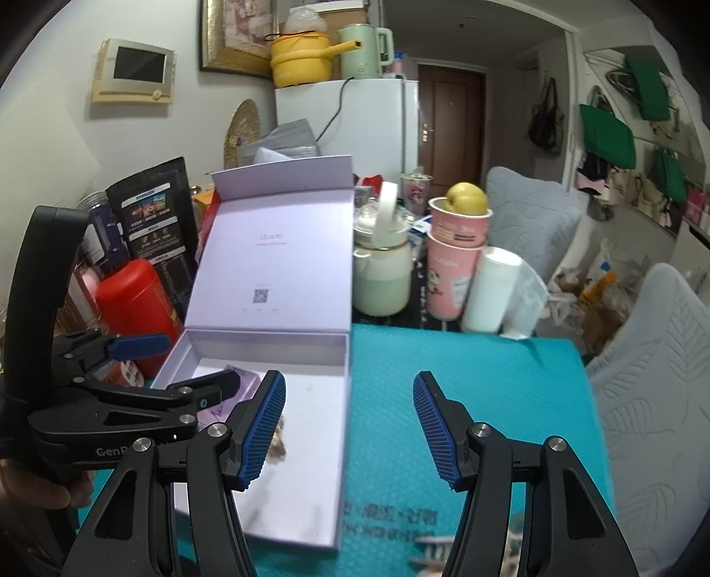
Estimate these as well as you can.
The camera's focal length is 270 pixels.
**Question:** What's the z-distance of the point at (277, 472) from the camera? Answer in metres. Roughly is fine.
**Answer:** 0.23 metres

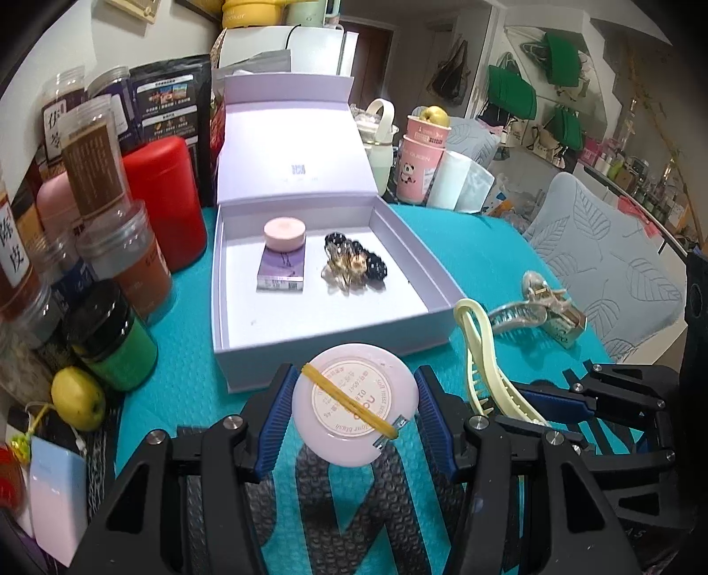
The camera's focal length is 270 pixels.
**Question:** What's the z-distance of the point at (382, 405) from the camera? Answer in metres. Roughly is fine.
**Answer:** 0.11 metres

